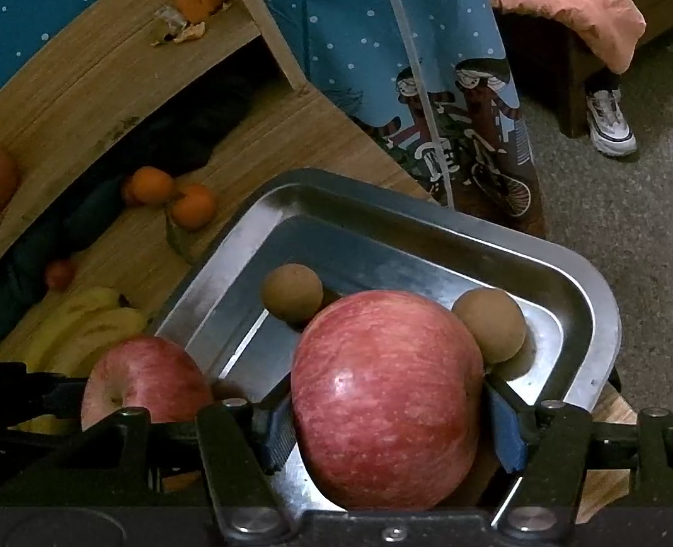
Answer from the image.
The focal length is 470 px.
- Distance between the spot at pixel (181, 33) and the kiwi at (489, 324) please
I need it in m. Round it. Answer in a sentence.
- I get 0.33m.
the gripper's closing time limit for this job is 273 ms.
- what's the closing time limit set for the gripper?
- the gripper's closing time limit is 273 ms.
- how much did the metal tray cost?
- can't tell from the photo
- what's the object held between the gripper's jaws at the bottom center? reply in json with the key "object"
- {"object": "apple"}
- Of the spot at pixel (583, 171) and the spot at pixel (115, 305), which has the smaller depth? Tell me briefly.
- the spot at pixel (115, 305)
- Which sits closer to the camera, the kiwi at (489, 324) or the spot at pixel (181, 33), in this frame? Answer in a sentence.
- Pretty sure it's the kiwi at (489, 324).
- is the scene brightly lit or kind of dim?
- it's kind of dim, with the darkest areas in the shadows on the left.
